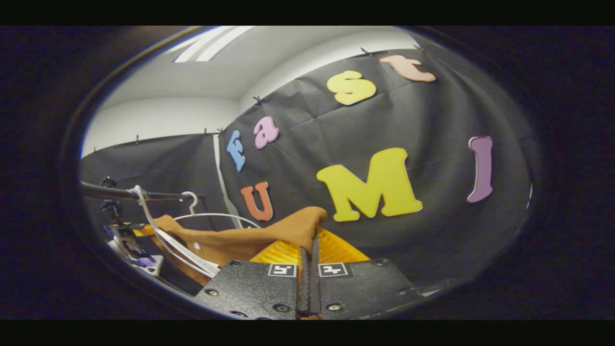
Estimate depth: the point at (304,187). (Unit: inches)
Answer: 26.0 in.
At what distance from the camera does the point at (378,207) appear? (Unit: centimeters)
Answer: 48.1 cm.
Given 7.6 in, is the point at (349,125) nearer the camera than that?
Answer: No.
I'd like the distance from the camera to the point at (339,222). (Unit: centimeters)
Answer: 60.0 cm.
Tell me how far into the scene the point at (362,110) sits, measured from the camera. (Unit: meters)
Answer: 0.415 m.
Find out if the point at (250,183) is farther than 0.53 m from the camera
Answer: Yes.
